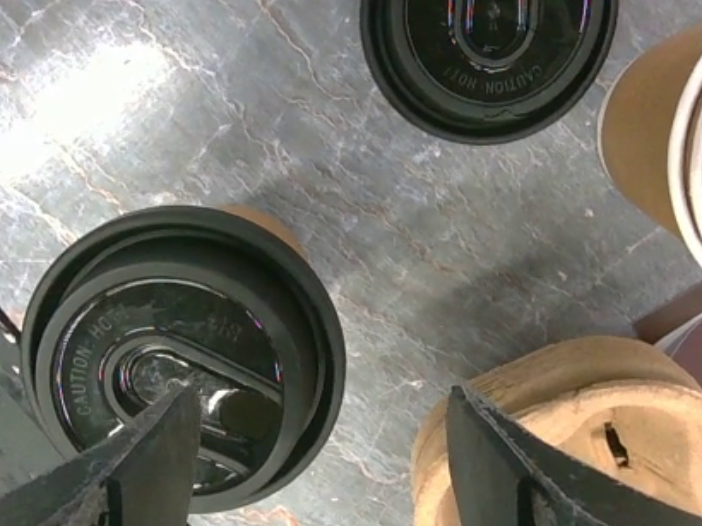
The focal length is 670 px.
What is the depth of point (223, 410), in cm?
17.2
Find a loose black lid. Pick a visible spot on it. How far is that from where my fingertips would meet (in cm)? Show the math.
Where the fingertips would meet: pixel (325, 403), depth: about 14.9 cm
Loose black lid: pixel (488, 12), depth: about 22.3 cm
Ahead = object depth - fingertip depth = 22.3 - 14.9 = 7.4 cm
Right of the fingertips: about 5.4 cm
Down from the fingertips: about -12.0 cm
Distance = sqrt(ahead^2 + right^2 + down^2) = sqrt(7.4^2 + 5.4^2 + (-12.0)^2) = 15.1 cm
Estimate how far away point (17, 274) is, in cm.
27.2
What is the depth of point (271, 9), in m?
0.239
